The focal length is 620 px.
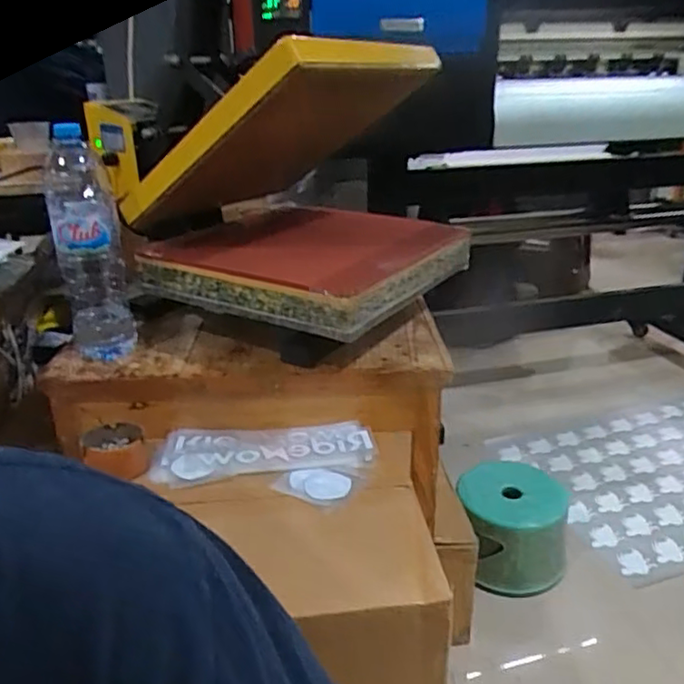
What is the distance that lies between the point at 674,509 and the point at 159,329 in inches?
52.21

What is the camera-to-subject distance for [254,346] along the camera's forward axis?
935 mm

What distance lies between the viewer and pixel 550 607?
132.1 cm

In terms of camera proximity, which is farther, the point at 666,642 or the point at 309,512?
the point at 666,642

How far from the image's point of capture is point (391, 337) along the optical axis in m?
0.97

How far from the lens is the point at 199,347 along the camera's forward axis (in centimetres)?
93.9

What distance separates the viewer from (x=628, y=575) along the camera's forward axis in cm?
137.1

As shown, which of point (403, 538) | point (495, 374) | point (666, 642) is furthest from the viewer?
point (495, 374)

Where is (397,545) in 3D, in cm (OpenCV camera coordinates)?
(6.2, 22.7, 69.0)

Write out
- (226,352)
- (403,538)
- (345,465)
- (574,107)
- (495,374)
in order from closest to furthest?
1. (403,538)
2. (345,465)
3. (226,352)
4. (574,107)
5. (495,374)

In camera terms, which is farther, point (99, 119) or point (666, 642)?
point (666, 642)

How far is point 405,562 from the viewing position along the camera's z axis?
0.67 m

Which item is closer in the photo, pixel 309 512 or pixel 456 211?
pixel 309 512

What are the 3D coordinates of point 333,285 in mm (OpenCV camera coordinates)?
(-11, -71, 775)

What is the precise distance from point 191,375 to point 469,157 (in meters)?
1.23

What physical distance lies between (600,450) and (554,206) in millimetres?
892

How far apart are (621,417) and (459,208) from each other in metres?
0.86

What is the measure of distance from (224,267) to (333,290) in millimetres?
191

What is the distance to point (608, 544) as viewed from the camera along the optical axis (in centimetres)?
144.5

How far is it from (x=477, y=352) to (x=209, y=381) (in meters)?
2.00

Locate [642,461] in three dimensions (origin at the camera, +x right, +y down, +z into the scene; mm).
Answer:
(857, 340, 1763)

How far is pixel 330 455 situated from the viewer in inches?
33.19

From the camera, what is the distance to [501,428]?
6.645 feet
